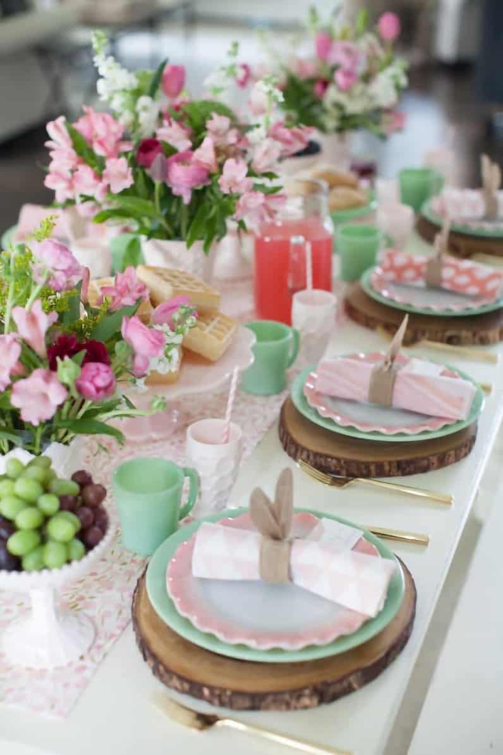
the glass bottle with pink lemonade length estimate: 0.23 m
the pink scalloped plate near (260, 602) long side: 0.21 m
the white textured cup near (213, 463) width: 0.06 m
